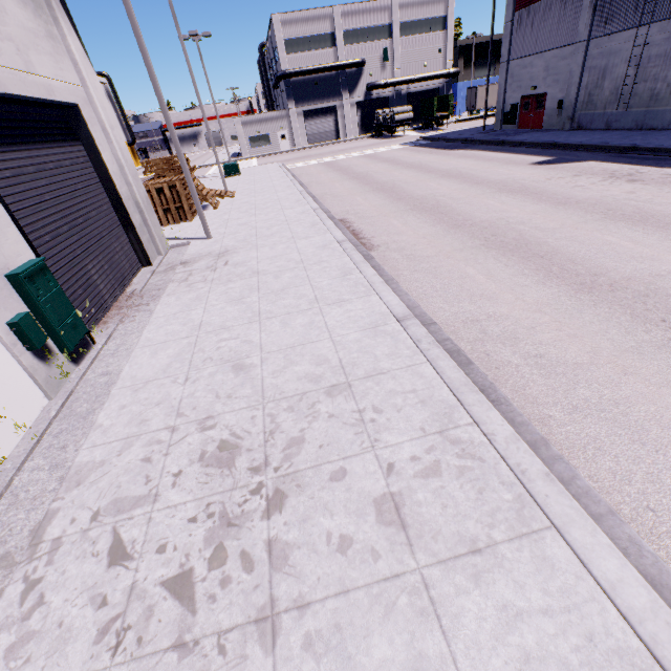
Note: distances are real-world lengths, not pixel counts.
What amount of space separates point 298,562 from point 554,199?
1353 centimetres

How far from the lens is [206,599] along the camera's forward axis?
2855 mm

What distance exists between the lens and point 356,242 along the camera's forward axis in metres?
10.6

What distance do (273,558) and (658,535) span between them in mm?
3466

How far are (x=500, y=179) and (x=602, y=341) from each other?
12.8 m

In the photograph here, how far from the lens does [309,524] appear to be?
10.7 ft

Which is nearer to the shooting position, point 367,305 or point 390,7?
point 367,305

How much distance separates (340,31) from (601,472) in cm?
5887

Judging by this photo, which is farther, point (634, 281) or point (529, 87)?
point (529, 87)

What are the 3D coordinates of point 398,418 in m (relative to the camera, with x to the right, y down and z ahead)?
(0.79, 1.04, 4.19)

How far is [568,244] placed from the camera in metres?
8.39

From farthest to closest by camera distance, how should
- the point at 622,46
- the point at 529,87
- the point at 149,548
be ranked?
1. the point at 529,87
2. the point at 622,46
3. the point at 149,548

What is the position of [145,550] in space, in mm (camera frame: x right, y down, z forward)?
(-1856, 2101, 3271)

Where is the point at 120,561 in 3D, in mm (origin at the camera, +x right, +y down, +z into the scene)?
(-2070, 2170, 3223)

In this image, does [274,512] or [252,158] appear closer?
[274,512]

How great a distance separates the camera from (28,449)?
15.8ft

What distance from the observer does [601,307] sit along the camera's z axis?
5980mm

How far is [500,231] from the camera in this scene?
32.3 feet

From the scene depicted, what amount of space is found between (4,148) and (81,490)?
22.2ft

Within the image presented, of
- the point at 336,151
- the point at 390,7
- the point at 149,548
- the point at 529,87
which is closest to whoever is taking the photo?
the point at 149,548

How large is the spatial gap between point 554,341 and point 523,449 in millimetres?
2632

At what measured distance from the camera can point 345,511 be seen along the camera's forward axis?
130 inches

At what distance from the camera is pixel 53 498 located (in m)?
3.94
